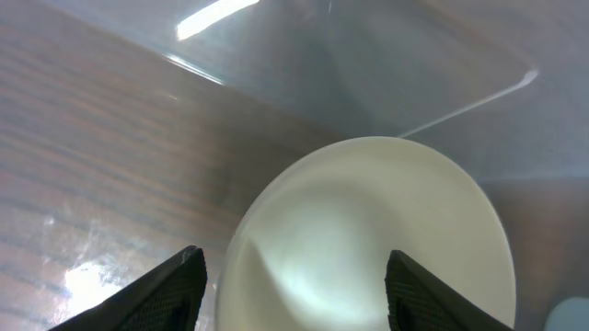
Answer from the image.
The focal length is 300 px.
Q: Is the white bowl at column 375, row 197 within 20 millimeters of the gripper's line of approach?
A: Nope.
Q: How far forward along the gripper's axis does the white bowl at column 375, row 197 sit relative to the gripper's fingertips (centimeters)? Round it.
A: About 6 centimeters along the axis.
